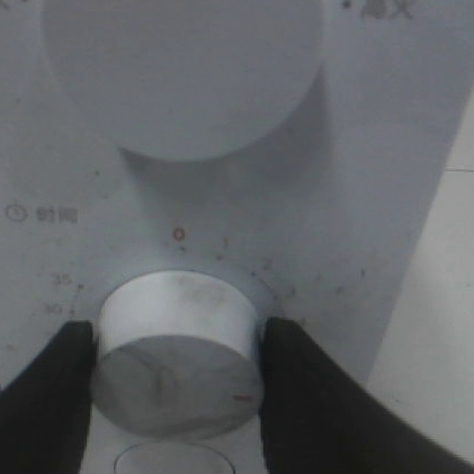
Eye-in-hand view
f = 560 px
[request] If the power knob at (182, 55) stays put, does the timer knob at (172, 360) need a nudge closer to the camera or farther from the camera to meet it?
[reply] Closer
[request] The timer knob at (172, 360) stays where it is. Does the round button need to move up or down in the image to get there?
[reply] Up
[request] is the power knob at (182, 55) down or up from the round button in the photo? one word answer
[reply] Up
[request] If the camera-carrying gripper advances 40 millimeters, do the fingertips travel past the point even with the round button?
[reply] Yes
